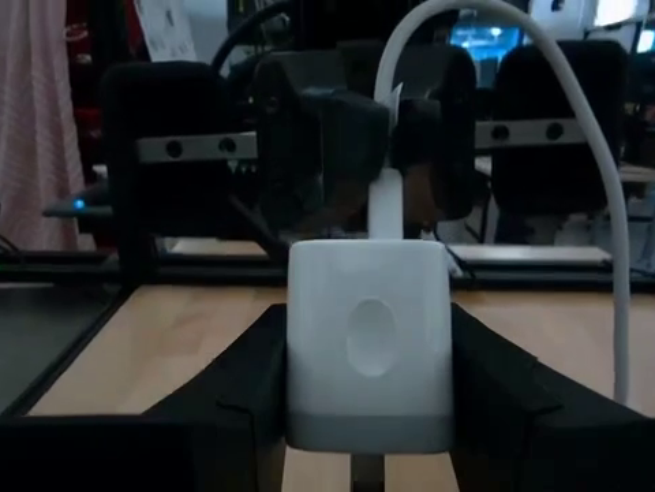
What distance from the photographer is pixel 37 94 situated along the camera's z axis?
2.214m

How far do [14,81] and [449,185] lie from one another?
9.085 feet

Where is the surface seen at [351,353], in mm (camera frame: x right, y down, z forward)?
(4, 20, 83)

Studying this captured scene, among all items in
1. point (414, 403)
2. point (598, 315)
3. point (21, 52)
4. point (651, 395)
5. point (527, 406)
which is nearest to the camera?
point (527, 406)

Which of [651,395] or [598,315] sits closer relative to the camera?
[651,395]

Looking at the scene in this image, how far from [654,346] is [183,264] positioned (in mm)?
612

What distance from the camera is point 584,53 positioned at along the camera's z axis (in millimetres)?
168

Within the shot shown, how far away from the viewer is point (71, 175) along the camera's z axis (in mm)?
2388

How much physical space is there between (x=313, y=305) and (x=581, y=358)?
487 mm

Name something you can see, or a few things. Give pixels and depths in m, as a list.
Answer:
- white rounded-square charger block (371,335): 0.083 m

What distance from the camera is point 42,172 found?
235.2cm

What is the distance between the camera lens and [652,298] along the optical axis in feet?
2.009

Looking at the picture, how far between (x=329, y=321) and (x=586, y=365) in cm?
47.3

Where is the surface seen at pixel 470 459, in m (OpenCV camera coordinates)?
(0.025, 0.038, 0.079)

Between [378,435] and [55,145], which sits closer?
[378,435]

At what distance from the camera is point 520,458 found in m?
0.062

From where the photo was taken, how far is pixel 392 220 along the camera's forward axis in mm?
100

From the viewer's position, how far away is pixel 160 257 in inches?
26.14
